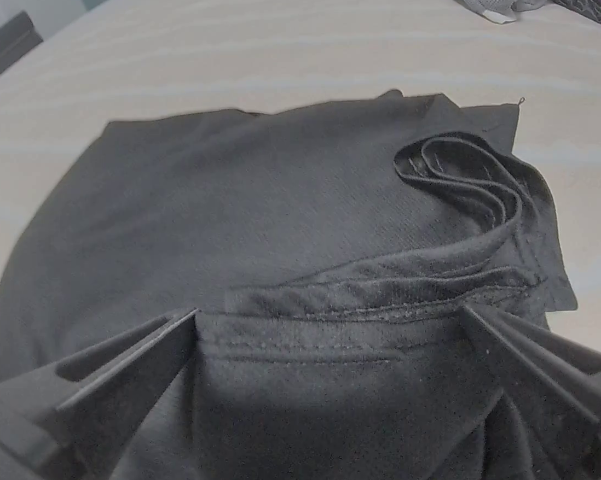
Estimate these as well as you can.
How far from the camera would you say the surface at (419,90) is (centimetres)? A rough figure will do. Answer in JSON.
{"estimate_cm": 17}
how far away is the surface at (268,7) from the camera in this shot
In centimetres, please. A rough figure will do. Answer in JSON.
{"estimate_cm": 28}
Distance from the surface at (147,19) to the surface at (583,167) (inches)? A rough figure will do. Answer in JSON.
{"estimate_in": 23}
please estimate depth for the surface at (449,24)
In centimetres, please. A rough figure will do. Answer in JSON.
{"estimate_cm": 20}
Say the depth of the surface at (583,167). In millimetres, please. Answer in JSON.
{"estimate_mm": 118}
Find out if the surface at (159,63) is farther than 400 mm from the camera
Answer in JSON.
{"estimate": false}
